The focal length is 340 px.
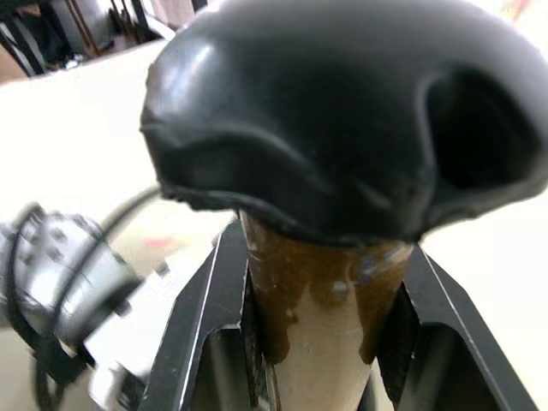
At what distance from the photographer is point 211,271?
6.6 centimetres

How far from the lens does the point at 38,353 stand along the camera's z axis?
0.153 metres

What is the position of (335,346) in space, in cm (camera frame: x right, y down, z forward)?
(1.1, 2.6, 6.1)

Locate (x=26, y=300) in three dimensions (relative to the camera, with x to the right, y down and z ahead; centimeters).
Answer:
(-12.8, 5.0, 17.0)

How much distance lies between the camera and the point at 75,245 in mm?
188

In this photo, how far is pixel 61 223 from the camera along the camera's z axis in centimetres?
19.4

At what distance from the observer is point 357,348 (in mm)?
63

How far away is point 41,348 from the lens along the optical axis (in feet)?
0.502

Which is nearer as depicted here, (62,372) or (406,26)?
(406,26)

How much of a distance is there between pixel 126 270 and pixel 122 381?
0.062m

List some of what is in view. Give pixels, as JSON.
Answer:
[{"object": "barrel", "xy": [322, 283]}, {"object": "handle", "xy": [343, 111]}]

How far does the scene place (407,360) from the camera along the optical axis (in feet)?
0.199

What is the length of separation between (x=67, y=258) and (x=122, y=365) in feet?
0.255

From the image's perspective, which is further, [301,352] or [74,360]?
[74,360]

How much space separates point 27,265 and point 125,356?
86mm

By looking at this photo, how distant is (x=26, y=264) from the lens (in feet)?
0.582

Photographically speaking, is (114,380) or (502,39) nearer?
(502,39)

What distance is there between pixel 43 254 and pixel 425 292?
0.644 ft
